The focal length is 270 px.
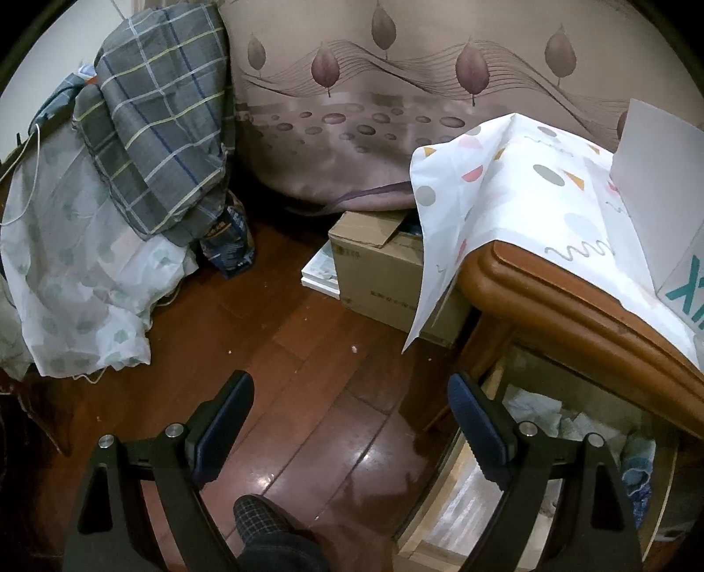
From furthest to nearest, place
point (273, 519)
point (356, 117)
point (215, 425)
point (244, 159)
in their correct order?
point (244, 159)
point (356, 117)
point (273, 519)
point (215, 425)

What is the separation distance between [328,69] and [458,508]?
0.714m

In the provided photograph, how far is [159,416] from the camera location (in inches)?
21.19

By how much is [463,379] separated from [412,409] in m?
0.481

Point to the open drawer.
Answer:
[568, 436]

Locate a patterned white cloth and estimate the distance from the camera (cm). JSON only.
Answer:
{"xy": [524, 194], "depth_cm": 14.4}

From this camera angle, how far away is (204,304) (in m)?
0.752

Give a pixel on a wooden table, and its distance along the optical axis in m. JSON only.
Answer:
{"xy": [572, 304], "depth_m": 0.100}

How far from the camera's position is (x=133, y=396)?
1.863ft

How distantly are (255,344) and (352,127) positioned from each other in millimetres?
559

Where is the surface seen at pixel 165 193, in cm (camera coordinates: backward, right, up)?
(-49.9, -43.9, 25.0)

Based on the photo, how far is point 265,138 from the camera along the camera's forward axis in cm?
57.5

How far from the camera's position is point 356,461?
0.473 meters

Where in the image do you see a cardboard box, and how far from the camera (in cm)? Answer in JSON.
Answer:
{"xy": [387, 269], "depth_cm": 50.2}

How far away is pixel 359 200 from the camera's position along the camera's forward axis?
0.550 meters

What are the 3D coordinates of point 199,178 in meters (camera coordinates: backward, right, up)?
(-0.538, -0.368, 0.291)

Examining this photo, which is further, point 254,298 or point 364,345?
point 254,298

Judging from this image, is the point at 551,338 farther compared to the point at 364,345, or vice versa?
the point at 364,345

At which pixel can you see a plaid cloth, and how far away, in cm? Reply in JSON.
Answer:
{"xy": [163, 110], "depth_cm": 44.3}

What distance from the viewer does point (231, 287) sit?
2.570 feet

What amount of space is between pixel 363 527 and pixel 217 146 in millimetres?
987

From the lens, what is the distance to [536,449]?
5.7 cm
